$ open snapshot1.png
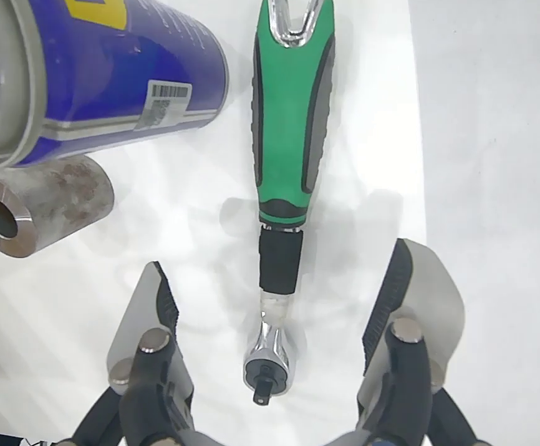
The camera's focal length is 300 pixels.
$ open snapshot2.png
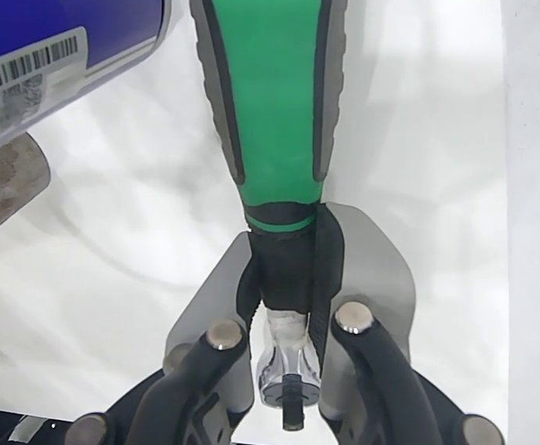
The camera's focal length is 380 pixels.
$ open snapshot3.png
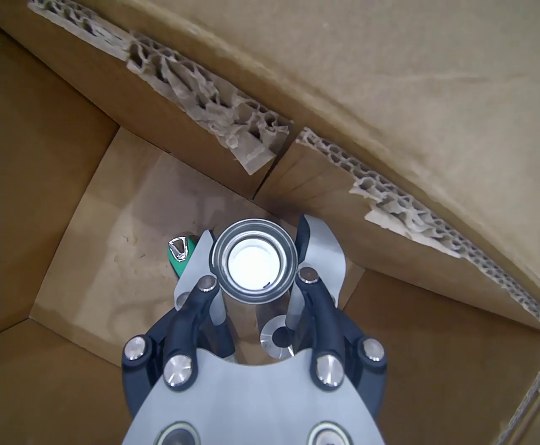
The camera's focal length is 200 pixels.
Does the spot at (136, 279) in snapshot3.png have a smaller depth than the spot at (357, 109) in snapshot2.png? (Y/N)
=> N
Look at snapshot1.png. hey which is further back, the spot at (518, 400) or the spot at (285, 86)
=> spot at (518, 400)
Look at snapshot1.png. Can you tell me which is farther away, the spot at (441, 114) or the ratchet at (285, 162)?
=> spot at (441, 114)
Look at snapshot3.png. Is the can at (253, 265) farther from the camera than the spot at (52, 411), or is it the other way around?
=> spot at (52, 411)
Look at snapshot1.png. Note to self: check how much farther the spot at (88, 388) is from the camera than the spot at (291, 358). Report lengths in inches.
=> 3.3
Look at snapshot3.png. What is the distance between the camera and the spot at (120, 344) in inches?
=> 8.2
